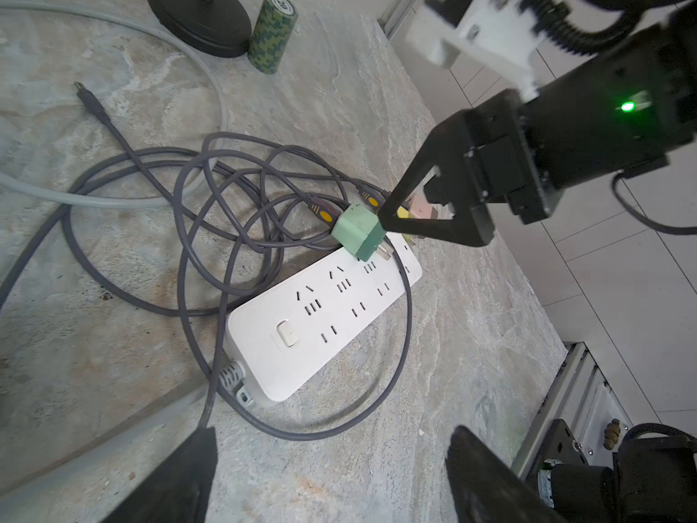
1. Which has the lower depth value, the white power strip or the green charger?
The white power strip
